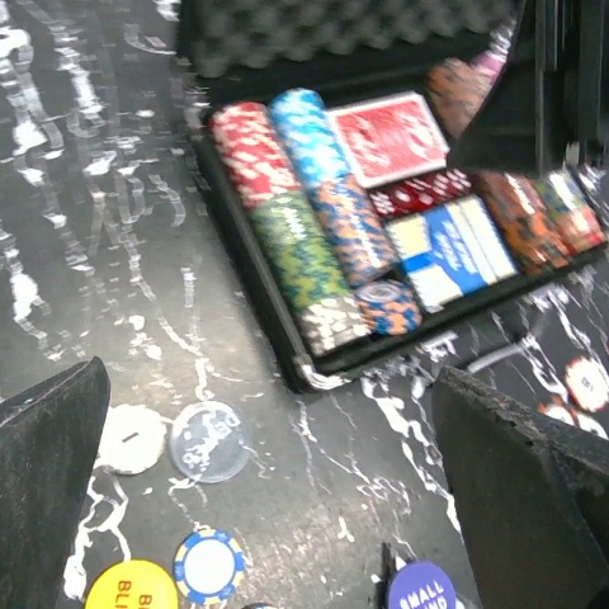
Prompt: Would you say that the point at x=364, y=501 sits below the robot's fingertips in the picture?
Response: Yes.

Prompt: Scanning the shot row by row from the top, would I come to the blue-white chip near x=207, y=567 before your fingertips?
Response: No.

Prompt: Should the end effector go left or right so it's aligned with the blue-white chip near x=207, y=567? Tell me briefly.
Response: For alignment with the blue-white chip near x=207, y=567, the direction of travel is left.

